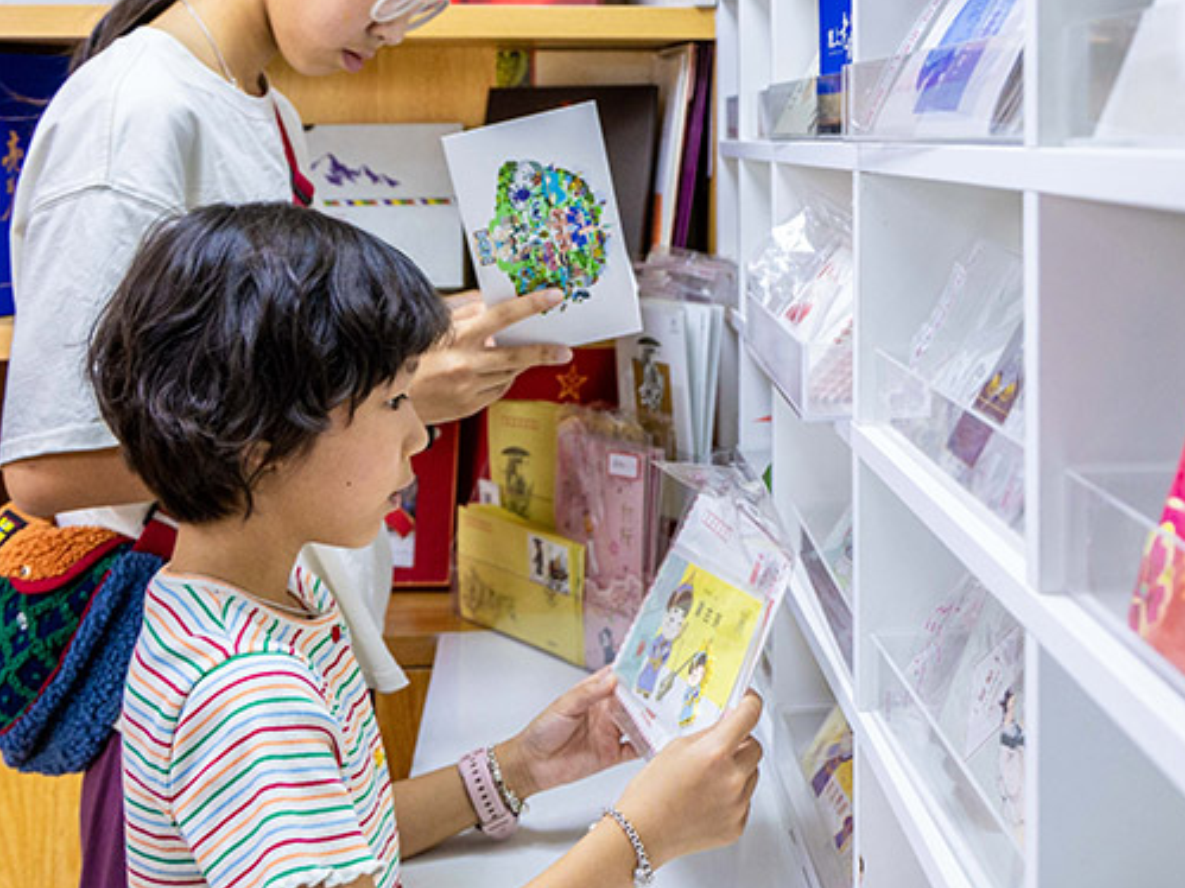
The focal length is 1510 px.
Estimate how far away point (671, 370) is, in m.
2.057
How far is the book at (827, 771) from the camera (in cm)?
150.1
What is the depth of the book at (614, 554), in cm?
210.4
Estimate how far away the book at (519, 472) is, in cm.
236.5
